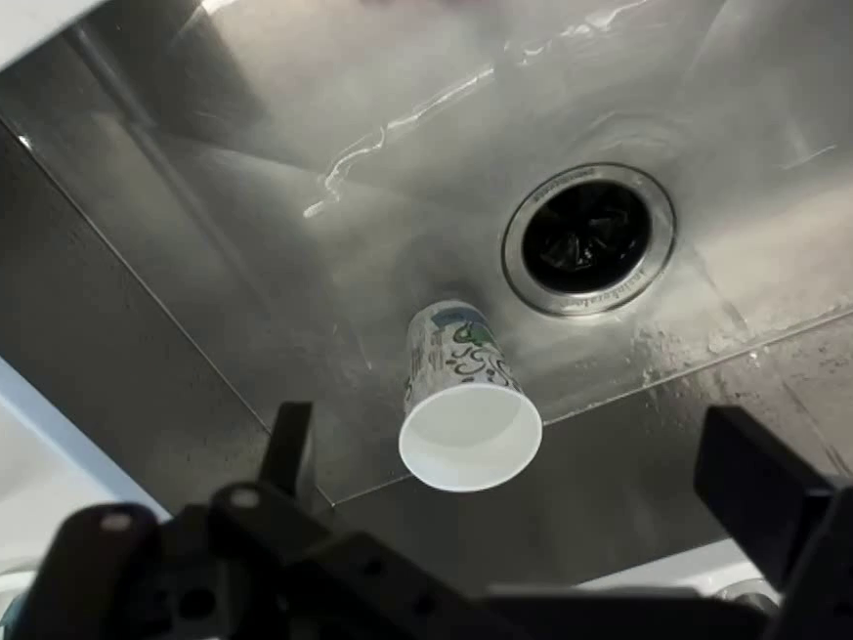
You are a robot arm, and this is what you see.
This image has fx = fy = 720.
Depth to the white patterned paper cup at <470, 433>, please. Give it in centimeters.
Around 45.3 centimeters.

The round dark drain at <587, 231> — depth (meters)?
0.485 meters from the camera.

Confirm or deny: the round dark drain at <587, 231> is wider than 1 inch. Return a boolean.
true

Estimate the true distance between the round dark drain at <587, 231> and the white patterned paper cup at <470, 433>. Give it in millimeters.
Best guess: 161 millimeters.

